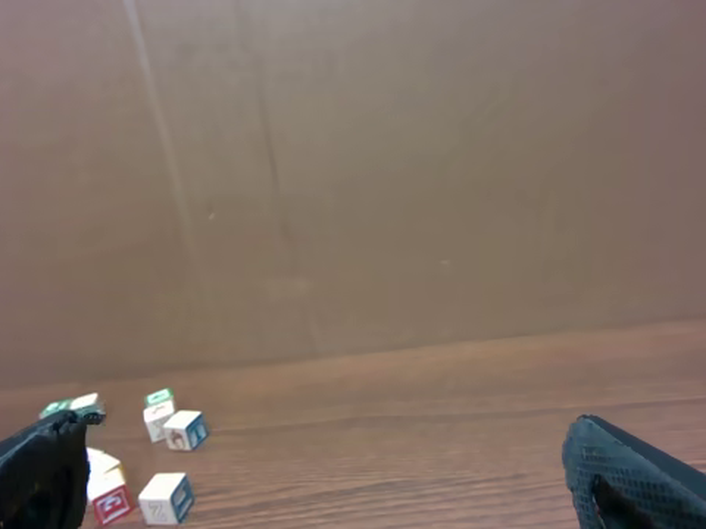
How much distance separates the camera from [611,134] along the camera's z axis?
21.66 inches

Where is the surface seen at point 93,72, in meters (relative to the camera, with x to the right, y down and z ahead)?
(-0.338, -0.250, 0.604)

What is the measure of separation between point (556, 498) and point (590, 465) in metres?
0.33

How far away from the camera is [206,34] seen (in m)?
0.57

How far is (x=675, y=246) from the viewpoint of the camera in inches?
22.71

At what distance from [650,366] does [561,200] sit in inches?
8.15

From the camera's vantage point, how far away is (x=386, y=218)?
2.005 feet

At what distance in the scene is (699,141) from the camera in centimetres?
54.1

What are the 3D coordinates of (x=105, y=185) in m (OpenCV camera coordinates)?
(-0.345, -0.109, 0.650)

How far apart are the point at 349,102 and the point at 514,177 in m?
0.22

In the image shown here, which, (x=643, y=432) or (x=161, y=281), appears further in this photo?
(x=161, y=281)

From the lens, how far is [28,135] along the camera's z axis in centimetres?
64.8

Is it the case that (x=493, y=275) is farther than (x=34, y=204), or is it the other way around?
(x=34, y=204)

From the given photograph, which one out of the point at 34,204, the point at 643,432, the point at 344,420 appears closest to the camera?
the point at 643,432

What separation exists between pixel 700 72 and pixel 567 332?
325 millimetres

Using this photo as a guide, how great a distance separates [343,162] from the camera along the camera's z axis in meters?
0.60

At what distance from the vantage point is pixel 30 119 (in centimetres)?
64.0

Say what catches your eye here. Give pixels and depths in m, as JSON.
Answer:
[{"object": "plain brown wall", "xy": [384, 191], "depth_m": 0.601}]
